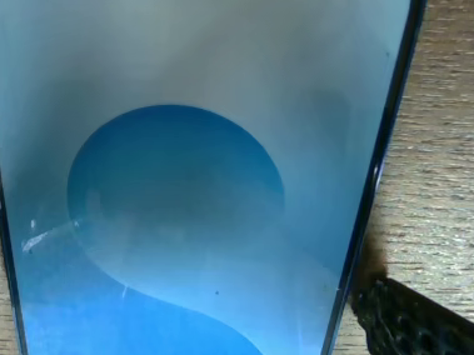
(1) how far to strafe and how far to raise or lower to aim at the phone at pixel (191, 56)
(in m) Leave out the unit. Use signs: + is right and down.
Solution: (0.002, -0.056)
